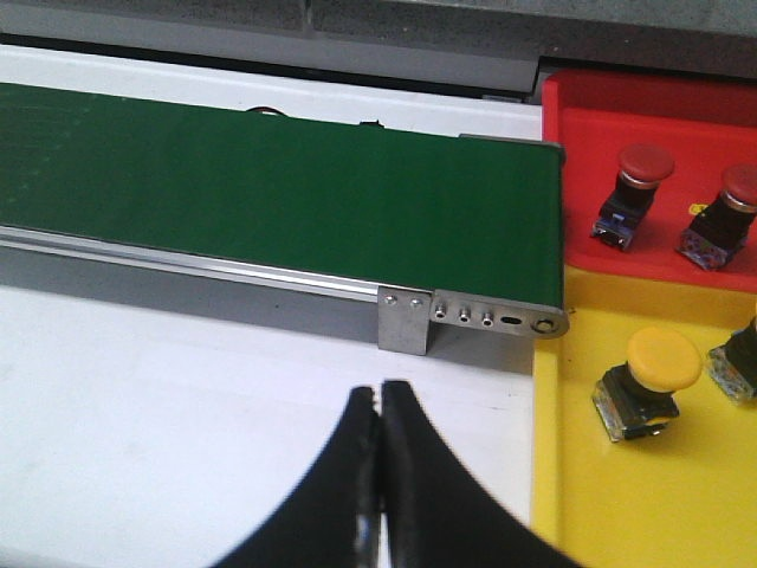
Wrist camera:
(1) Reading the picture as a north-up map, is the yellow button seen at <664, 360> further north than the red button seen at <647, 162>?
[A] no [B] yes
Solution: [A] no
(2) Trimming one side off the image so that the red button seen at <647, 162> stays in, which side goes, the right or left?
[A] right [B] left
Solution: [B] left
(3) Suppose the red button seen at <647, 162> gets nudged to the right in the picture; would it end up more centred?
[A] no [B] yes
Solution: [A] no
